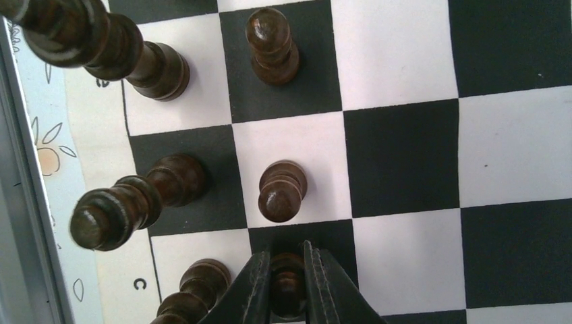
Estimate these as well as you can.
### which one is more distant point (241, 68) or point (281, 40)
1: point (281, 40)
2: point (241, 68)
2

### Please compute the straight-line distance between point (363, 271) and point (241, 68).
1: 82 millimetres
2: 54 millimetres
1

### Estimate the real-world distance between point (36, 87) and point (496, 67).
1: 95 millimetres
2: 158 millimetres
2

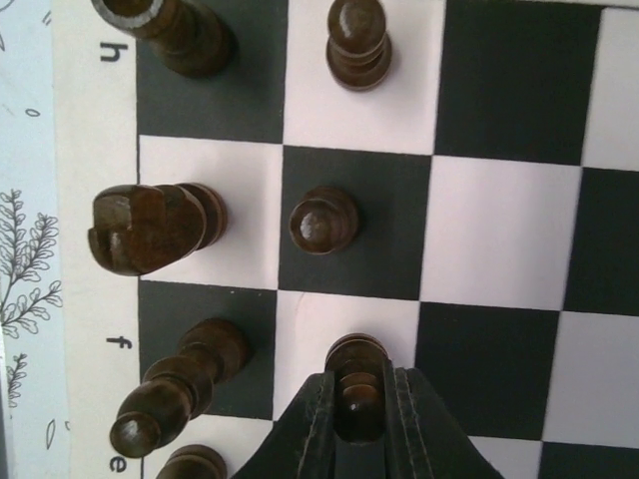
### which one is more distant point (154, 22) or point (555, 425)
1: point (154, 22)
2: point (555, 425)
2

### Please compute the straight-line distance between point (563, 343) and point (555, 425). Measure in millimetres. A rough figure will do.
23 millimetres

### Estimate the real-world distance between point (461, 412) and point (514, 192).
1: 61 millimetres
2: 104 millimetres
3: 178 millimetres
1

